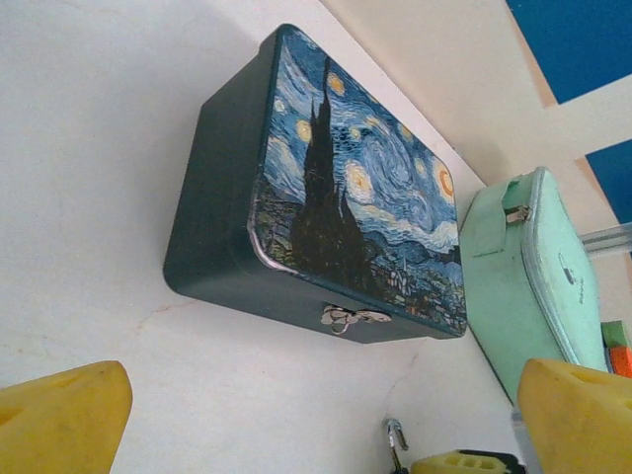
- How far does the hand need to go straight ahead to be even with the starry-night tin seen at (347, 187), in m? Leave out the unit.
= 0.110
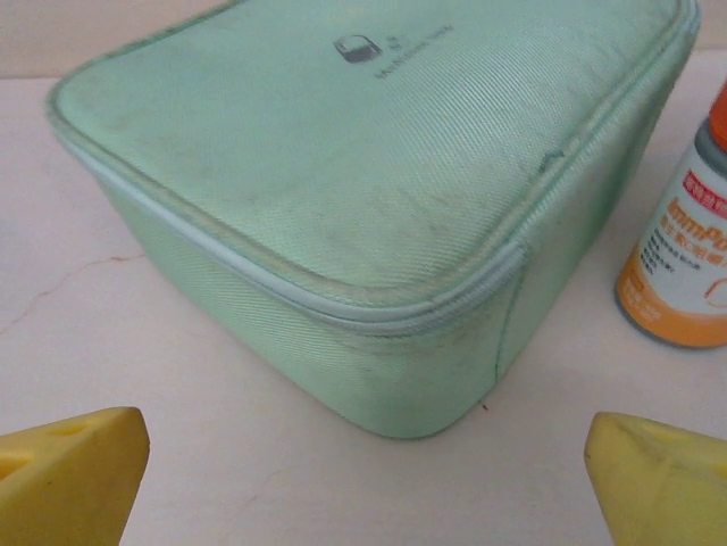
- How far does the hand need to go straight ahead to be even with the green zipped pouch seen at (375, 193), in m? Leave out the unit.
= 0.061
